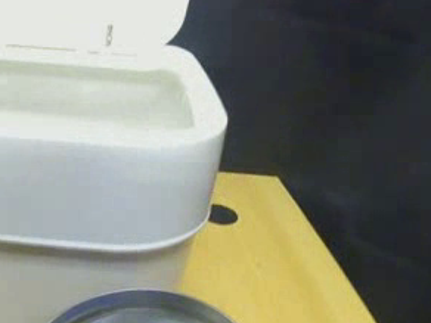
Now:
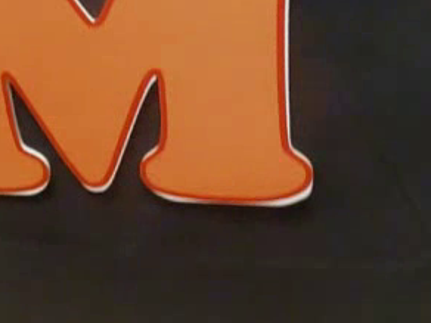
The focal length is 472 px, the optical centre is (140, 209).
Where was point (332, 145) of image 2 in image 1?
out of view
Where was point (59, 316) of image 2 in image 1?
out of view
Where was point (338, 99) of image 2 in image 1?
out of view
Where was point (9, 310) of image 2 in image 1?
out of view
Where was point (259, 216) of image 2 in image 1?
out of view
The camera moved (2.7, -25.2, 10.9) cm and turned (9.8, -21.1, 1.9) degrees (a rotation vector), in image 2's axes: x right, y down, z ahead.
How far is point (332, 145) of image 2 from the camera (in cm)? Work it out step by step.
In image 1: out of view, so can't triangulate
Estimated depth ≈ 35.7 cm
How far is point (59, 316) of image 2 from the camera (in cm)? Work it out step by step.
In image 1: out of view, so can't triangulate
Estimated depth ≈ 54.1 cm
